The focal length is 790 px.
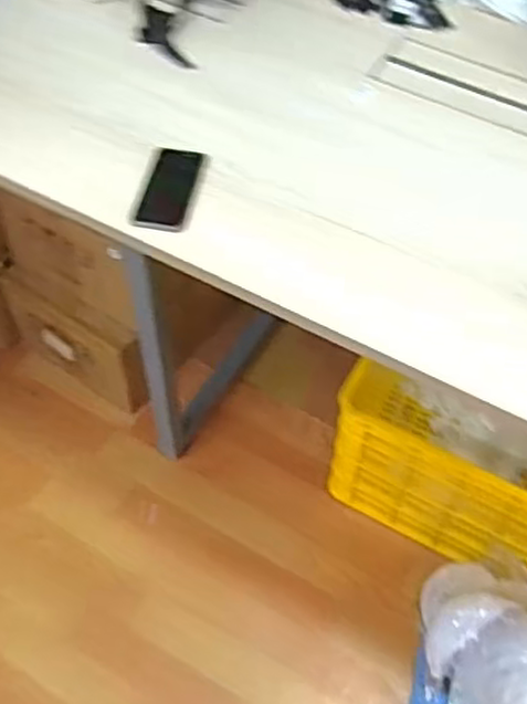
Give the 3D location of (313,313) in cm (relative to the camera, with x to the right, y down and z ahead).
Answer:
(6.1, -4.7, 96.5)

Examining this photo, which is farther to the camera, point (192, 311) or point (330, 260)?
point (192, 311)

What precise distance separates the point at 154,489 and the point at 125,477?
6.8 cm

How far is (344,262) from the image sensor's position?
3.239 feet

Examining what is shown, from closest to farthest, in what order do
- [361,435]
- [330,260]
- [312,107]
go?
1. [330,260]
2. [312,107]
3. [361,435]

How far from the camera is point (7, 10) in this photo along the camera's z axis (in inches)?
56.67

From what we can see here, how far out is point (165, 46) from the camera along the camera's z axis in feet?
4.588

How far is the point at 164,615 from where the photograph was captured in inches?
61.29

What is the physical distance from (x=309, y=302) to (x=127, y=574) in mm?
869

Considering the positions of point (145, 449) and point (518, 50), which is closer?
point (518, 50)

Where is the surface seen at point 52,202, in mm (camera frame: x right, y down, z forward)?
(-326, -231, 1238)

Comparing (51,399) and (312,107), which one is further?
(51,399)

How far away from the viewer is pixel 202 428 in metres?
1.826

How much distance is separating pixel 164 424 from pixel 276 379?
35.0cm

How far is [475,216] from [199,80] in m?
0.532

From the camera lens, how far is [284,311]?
0.992 meters

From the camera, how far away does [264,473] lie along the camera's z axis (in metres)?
1.777

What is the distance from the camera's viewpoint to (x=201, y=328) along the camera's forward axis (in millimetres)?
1753

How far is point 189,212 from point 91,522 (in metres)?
0.801

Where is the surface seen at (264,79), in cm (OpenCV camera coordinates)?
(0.2, -47.8, 137.4)

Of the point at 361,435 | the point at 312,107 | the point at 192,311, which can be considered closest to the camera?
the point at 312,107

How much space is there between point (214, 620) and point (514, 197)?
3.170ft

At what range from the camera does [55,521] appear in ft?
5.509
